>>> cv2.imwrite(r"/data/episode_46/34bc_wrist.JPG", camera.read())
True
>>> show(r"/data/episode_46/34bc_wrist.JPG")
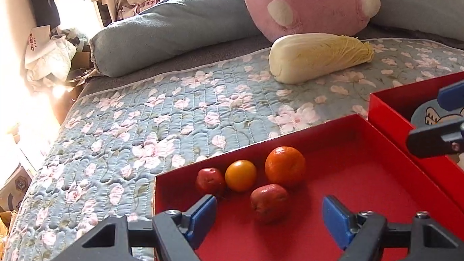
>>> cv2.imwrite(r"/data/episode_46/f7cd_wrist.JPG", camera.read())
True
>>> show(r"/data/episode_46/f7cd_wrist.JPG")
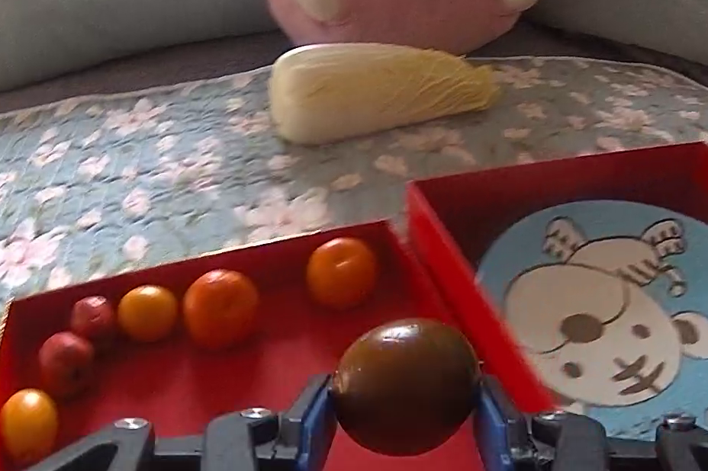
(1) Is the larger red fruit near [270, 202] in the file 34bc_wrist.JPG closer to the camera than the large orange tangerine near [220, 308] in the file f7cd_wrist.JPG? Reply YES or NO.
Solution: YES
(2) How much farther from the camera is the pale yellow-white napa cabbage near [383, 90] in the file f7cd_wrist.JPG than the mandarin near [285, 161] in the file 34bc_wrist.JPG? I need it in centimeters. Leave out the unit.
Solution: 21.9
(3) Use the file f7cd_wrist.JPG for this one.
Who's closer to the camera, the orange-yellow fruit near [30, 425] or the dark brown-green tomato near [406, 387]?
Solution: dark brown-green tomato
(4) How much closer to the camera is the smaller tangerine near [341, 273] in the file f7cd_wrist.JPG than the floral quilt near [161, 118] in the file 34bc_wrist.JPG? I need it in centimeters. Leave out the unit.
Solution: 7.4
